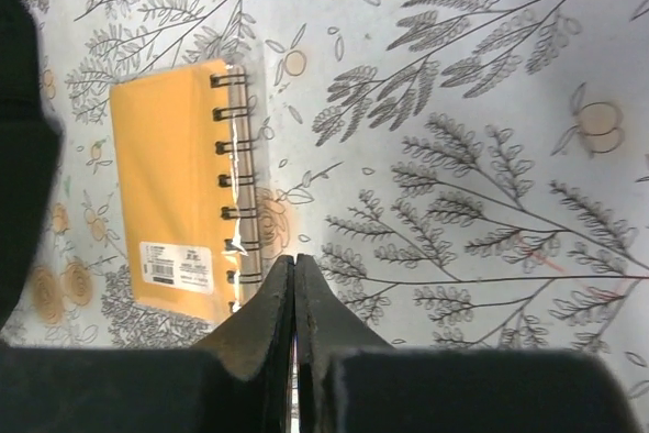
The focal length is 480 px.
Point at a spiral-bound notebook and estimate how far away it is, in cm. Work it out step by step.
Pixel: (179, 109)
Opposite edges: (176, 69), (198, 317)
Apparent span = sqrt((198 - 176)^2 + (317 - 69)^2) = 249 px
Physical span ≈ 10.6 cm
Depth = focal length * physical span / apparent span = 480 * 10.6 / 249 = 20.4 cm
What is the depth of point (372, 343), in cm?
7.9
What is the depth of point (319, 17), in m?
0.167
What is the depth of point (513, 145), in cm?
13.7
